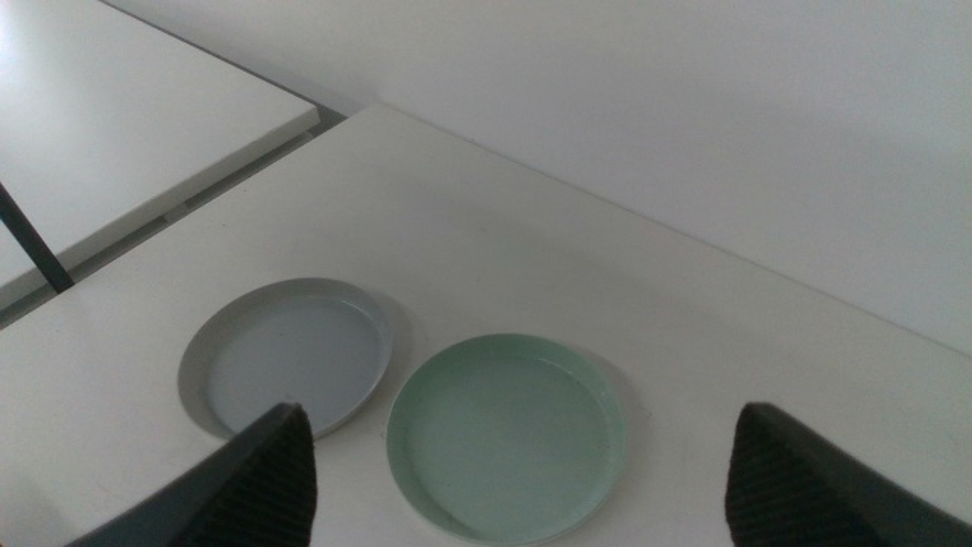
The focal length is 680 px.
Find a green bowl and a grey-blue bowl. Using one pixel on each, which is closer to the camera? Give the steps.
Green bowl: pixel (504, 438), depth ≈ 54.3 cm
Grey-blue bowl: pixel (286, 353), depth ≈ 61.6 cm
Compare the depths: 54.3 < 61.6
Closer to the camera: green bowl
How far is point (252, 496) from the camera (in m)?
0.092
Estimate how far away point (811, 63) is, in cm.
52.9
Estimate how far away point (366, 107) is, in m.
0.940
